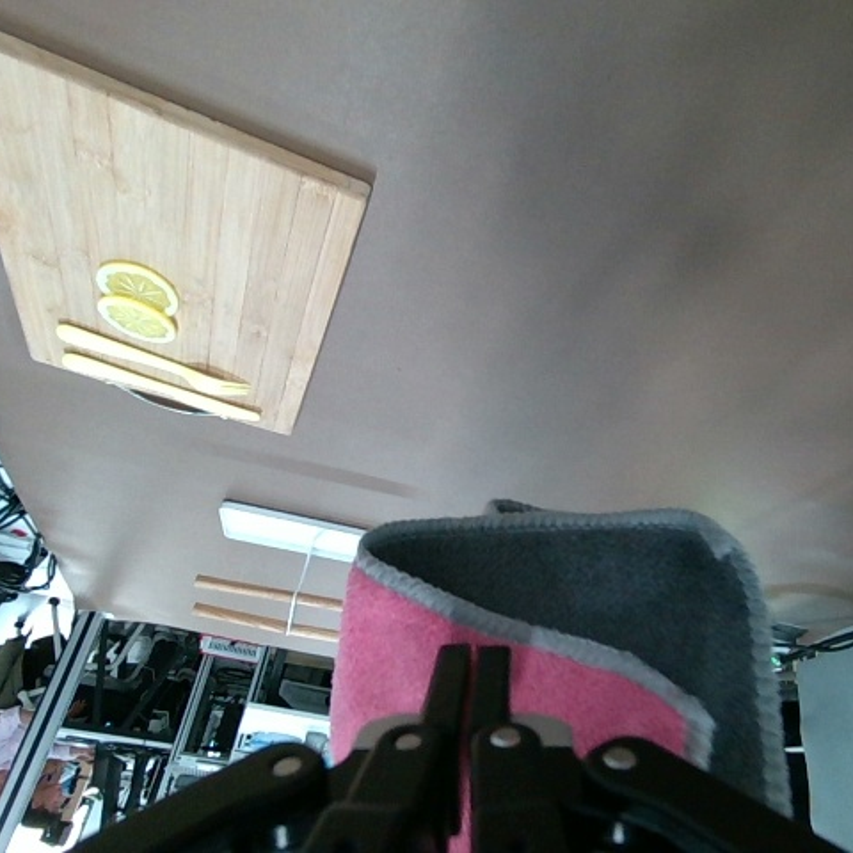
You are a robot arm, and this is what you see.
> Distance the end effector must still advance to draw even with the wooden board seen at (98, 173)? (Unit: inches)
11.7 in
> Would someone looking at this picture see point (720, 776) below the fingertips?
Yes
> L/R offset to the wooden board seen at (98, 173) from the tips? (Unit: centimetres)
Left by 25.5 cm
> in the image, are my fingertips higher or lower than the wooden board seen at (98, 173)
Lower
